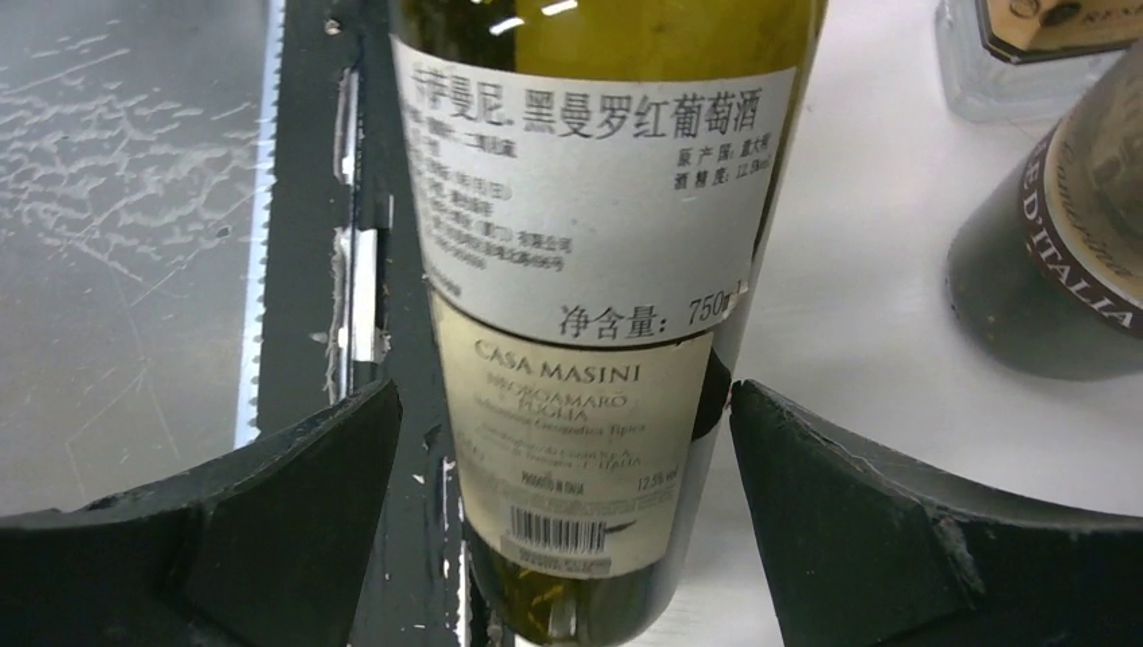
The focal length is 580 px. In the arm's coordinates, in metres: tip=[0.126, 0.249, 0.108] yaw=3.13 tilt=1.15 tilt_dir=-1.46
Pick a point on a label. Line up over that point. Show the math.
Label: at (580, 337)
Spot straight below the gripper: (562, 390)
Gap right in the image: about 0.018 m
Gap up in the image: about 0.001 m
Image right, in the arm's axes = (cos(yaw), sin(yaw)) = (cos(3.13), sin(3.13)) = (-1.000, 0.012)
Image up, in the arm's axes = (-sin(yaw), cos(yaw)) = (-0.012, -1.000)
Move = gap right * image right + gap up * image up = 0.018 * (-1.000, 0.012) + 0.001 * (-0.012, -1.000) = (-0.018, -0.001) m
Goal = tip + move = (0.126, 0.249) + (-0.018, -0.001) = (0.108, 0.248) m
Length of the move = sqrt((-0.018)^2 + (-0.001)^2) = 0.018 m
Lined up to begin with (within 0.02 m)? 0.018 < 0.02, so yes
